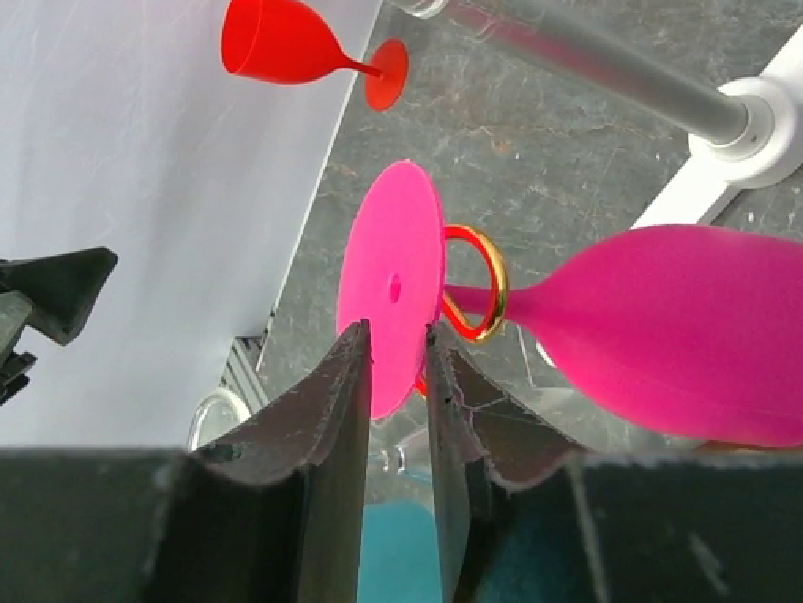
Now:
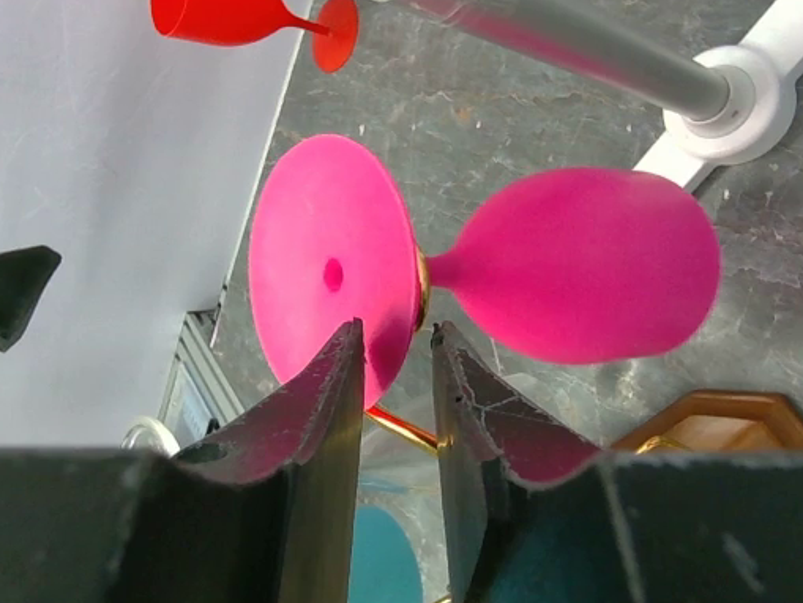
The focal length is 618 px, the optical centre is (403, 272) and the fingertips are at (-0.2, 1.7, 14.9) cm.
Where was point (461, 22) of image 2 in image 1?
[492, 38]
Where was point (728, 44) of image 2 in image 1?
[748, 76]
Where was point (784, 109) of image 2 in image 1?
out of view
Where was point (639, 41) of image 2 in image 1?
[665, 70]
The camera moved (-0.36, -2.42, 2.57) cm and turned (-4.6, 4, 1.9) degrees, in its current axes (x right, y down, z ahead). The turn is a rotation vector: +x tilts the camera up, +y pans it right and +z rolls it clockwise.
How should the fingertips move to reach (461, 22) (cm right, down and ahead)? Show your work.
Match in image 1: (492, 38)
Lens distortion: small
Without the rotation = (492, 38) rotated by (4.6, -4, -1.9) degrees = (442, -21)
Shift in y = -21 − 22 = -43 px
Pixels from centre = -21 − 272 = -293 px
Depth = (focal length × move down − pixels from centre × move ahead) ÷ shift = (618 × (-2.42) − (-293) × 2.57) ÷ (-43) = (-1495.56 − (-753.01)) ÷ (-43) = -742.55 ÷ (-43) = 17.3 cm
Right of the camera = (x − centre x) × depth ÷ focal length = (461 − 403) × 17.3 ÷ 618 = 1.6 cm
Down from the camera = (y − centre y) × depth ÷ focal length = (22 − 272) × 17.3 ÷ 618 = -7.0 cm
Offset = (right, down, depth) − fingertips = (1.6, -7.0, 17.3) − (-0.2, 1.7, 14.9) = (1.8, -8.7, 2.4) cm
If I closed now, would that point be between the fingertips? no
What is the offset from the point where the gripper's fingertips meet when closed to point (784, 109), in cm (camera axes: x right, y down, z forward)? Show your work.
Match in image 1: out of view, so can't triangulate
Estimated depth ≈ 29.9 cm
Right of the camera ≈ 18.7 cm
Down from the camera ≈ -8.0 cm
Offset = (right, down, depth) − fingertips = (18.7, -8.0, 29.9) − (-0.2, 1.7, 14.9) = (18.9, -9.7, 15.0) cm
If I closed now, would that point be between the fingertips? no
